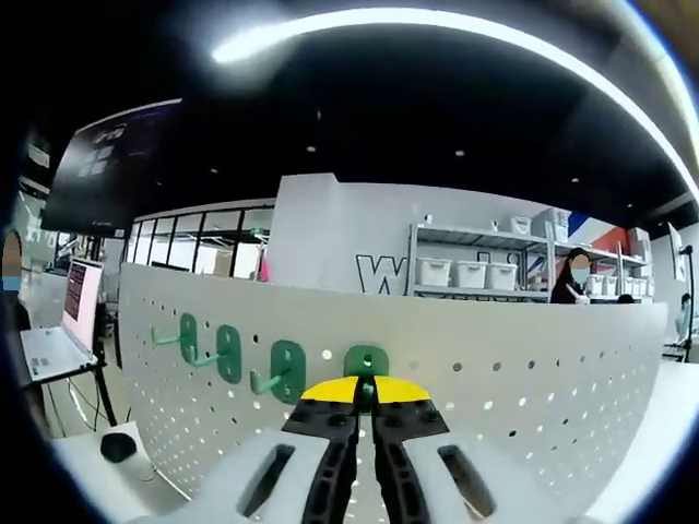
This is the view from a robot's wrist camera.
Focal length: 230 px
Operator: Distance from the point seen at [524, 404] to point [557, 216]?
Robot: 9.3 feet
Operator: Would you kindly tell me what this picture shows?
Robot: A wide-angle view from a gripper with yellow tips facing a pale perforated board with green hooks, in a room with shelves of white bins, a laptop and a few people in the background.
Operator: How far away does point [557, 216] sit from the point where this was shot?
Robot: 6.2 feet
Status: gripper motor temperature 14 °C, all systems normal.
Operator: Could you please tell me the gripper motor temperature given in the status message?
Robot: 14 °C
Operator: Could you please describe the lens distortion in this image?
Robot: Strong, fisheye-like curvature
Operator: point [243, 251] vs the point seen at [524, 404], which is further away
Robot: point [243, 251]
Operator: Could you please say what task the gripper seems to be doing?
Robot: Handling a green hook on a pegboard
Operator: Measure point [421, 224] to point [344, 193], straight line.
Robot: 4.0 feet
